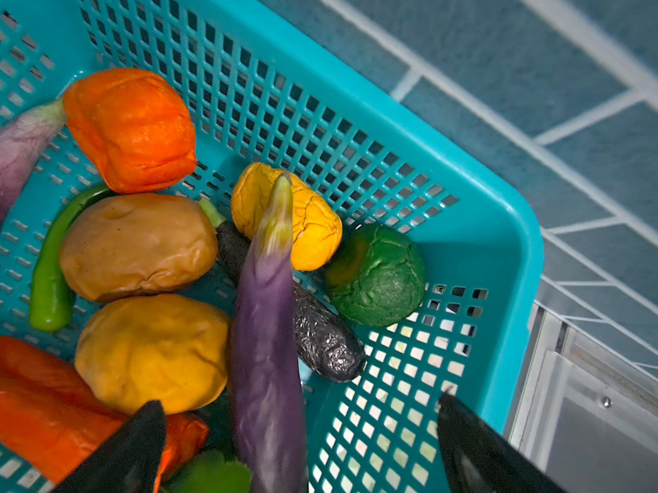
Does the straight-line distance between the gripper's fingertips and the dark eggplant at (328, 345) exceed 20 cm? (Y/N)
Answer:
N
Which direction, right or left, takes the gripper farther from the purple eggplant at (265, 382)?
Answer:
right
